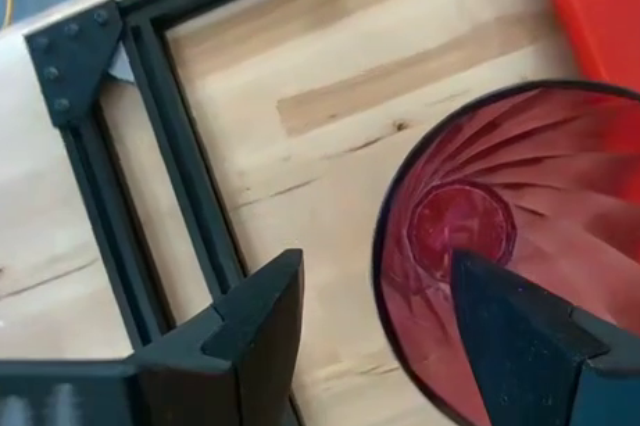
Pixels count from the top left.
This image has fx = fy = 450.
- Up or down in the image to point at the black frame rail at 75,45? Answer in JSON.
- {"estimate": "up"}
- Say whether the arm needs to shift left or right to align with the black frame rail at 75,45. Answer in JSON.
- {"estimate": "left"}
